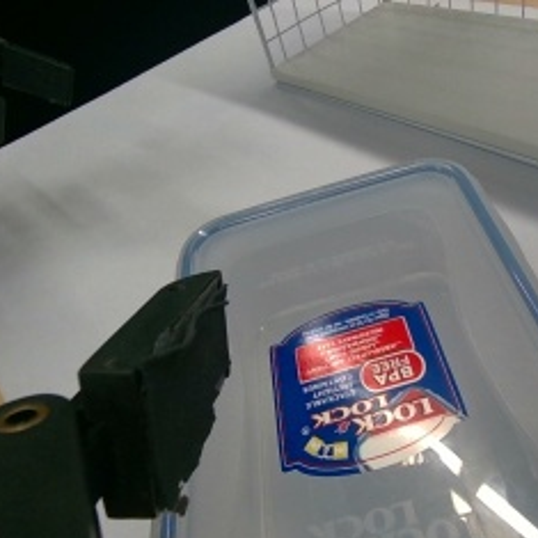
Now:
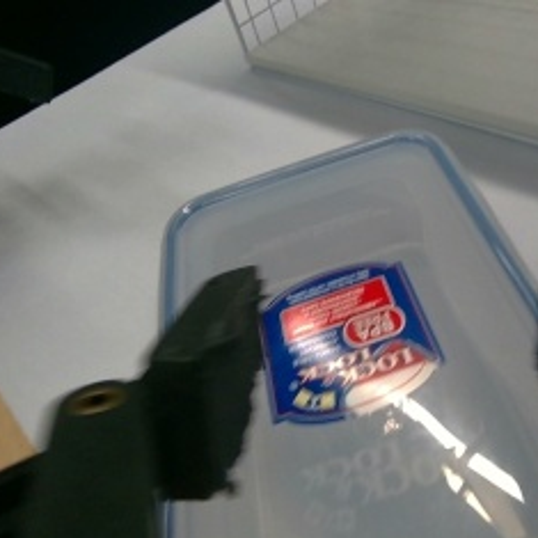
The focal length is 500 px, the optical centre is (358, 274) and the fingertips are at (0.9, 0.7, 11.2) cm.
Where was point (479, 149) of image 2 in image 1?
[507, 179]
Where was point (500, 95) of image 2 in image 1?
[530, 123]
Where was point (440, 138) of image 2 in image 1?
[468, 169]
